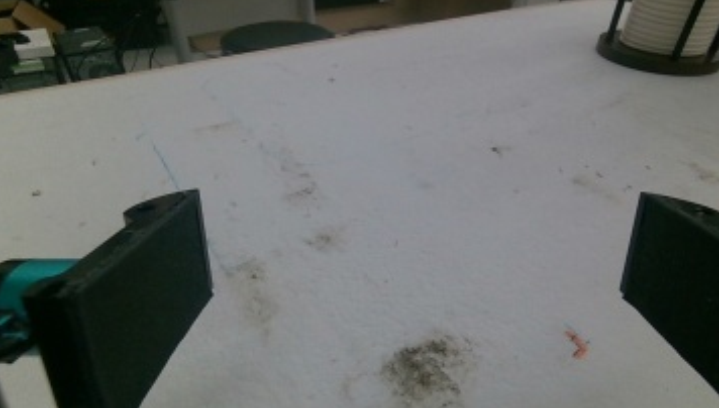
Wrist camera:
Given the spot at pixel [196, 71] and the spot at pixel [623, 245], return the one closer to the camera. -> The spot at pixel [623, 245] is closer.
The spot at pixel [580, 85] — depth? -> Roughly 13.7 in from the viewpoint.
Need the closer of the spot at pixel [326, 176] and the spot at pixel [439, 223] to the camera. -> Should be the spot at pixel [439, 223].
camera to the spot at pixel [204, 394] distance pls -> Roughly 5.5 in from the viewpoint.
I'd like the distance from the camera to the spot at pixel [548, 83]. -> About 13.9 in from the camera.
